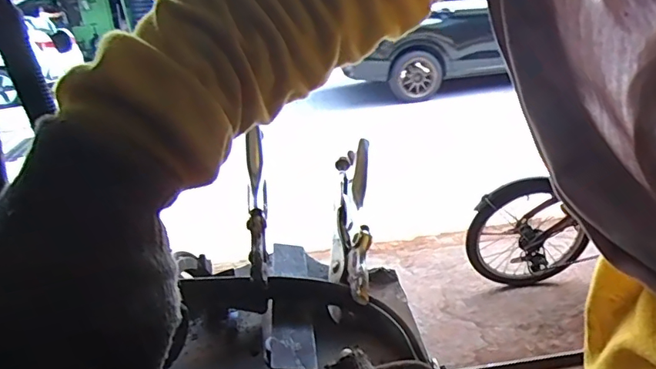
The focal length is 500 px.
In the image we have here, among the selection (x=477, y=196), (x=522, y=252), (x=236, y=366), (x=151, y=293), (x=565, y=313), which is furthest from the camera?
(x=477, y=196)

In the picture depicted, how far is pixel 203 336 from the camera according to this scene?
1.538 ft

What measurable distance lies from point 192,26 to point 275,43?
0.129 feet

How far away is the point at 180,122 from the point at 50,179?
0.057m

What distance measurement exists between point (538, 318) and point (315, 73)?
1.757m

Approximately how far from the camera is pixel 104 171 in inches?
8.24

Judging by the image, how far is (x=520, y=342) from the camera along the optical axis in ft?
5.330

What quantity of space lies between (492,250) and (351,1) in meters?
1.880

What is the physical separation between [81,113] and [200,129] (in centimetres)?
4.9

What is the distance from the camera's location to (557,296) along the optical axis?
190.1cm

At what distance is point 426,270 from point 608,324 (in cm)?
213.1

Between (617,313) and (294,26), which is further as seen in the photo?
(617,313)

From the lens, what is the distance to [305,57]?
0.851 feet

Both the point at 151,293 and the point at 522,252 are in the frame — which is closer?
the point at 151,293

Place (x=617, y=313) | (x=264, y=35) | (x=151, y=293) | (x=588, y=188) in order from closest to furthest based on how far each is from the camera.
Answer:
(x=588, y=188), (x=151, y=293), (x=264, y=35), (x=617, y=313)

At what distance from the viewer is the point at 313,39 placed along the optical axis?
0.838ft

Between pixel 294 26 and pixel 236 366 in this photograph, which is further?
pixel 236 366

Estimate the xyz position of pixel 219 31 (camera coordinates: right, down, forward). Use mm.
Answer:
(-50, -70, 230)

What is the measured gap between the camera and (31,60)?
0.538 metres

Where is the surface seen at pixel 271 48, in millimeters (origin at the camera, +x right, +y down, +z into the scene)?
(-27, -65, 241)

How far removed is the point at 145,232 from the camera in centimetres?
21.2

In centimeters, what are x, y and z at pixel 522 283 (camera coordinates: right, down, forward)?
(77.2, 39.4, 202.4)

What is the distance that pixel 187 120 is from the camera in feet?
0.719
